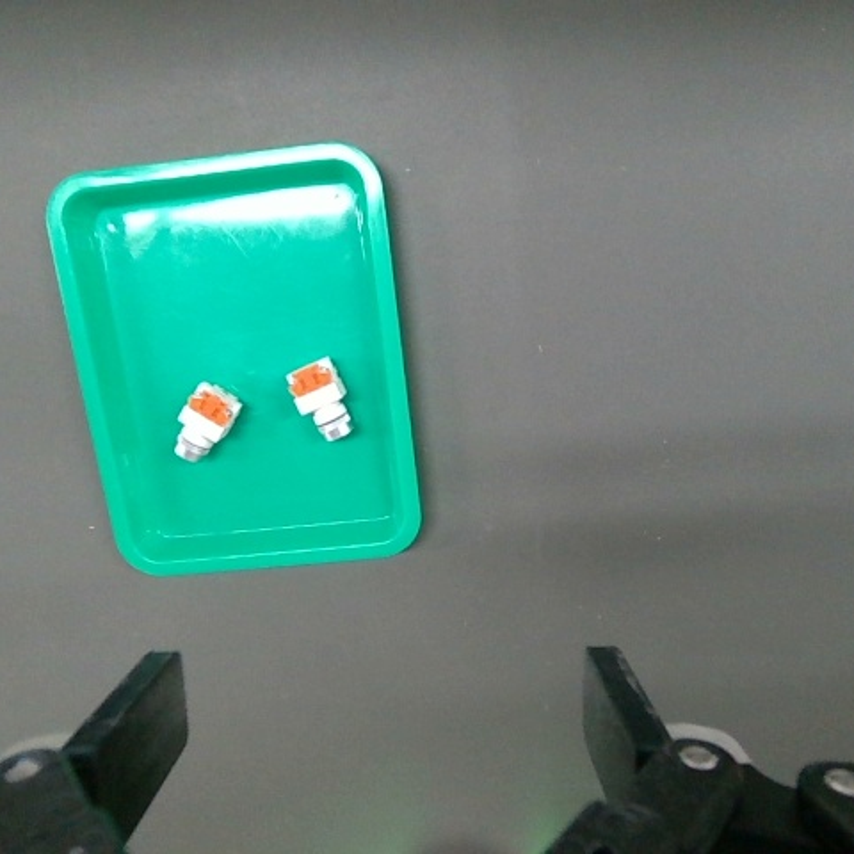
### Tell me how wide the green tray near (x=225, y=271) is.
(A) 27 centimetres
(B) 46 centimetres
A

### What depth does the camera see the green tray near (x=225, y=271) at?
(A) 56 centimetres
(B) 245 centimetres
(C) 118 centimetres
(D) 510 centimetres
A

